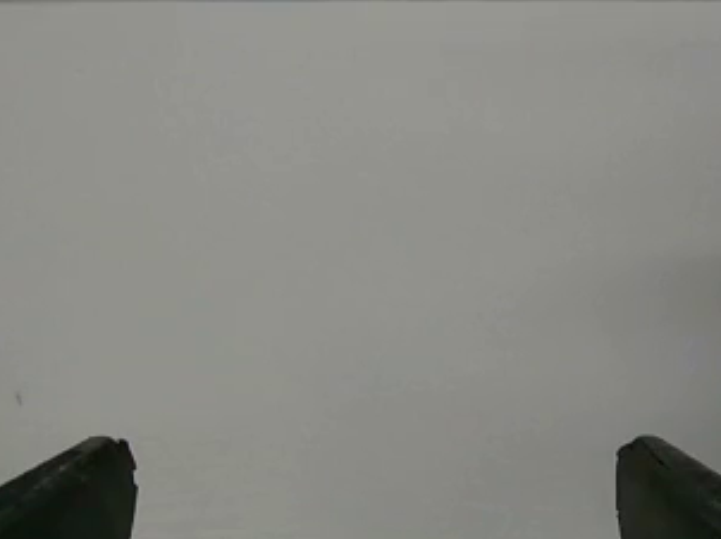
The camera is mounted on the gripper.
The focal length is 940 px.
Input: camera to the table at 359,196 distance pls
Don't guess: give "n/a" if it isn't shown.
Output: 49.0 centimetres
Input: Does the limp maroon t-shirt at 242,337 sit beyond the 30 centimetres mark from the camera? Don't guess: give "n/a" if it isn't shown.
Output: n/a
